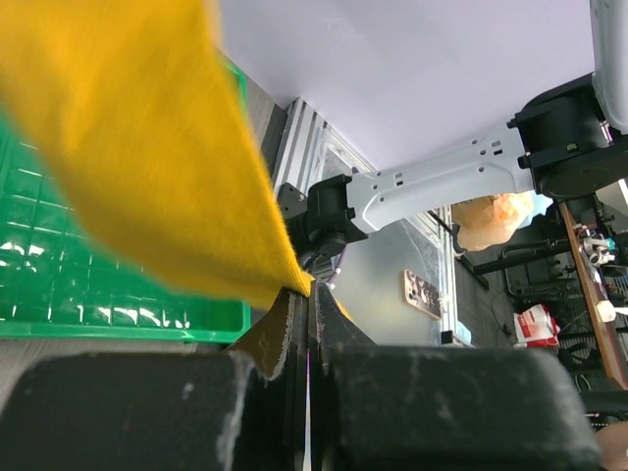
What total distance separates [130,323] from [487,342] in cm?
341.3

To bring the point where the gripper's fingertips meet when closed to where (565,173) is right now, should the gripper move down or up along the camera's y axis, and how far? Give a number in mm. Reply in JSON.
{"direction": "up", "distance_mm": 77}

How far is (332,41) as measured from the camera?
636 mm

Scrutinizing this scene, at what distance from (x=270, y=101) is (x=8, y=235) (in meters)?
0.45

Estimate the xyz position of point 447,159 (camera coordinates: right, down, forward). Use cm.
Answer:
(14.3, -8.4, 41.3)

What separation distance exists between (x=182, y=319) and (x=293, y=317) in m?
0.36

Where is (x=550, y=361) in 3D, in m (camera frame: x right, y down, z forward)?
(0.021, 0.011, 0.034)

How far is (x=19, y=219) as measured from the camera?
0.34 metres

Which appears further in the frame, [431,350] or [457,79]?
[457,79]

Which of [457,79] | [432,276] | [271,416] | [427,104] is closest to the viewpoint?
[271,416]

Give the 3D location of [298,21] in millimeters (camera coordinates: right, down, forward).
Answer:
(-26, -346, 612)

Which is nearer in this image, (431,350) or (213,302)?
(431,350)

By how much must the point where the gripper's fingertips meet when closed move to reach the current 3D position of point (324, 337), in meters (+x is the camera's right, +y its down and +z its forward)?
(0.005, 0.004, -0.064)

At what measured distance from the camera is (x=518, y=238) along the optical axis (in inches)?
148.41

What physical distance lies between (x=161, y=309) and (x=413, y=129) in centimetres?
59.3

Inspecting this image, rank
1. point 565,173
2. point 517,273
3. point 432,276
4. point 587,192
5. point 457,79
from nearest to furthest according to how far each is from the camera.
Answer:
1. point 565,173
2. point 587,192
3. point 457,79
4. point 432,276
5. point 517,273

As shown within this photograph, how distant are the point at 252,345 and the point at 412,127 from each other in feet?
2.49

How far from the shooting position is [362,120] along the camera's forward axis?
2.517 ft

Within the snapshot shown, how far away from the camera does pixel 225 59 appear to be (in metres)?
0.64

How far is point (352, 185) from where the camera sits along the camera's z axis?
0.47 metres

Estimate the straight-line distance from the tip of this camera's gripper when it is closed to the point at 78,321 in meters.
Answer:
0.30

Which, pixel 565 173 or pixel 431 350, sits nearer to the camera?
pixel 431 350

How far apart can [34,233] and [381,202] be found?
0.34 metres

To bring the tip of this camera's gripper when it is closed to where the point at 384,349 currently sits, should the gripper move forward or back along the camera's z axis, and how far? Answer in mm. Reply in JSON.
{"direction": "back", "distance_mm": 115}

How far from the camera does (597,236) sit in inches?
110.10

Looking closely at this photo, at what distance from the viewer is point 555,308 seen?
151.92 inches

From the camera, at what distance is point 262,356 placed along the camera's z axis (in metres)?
0.07
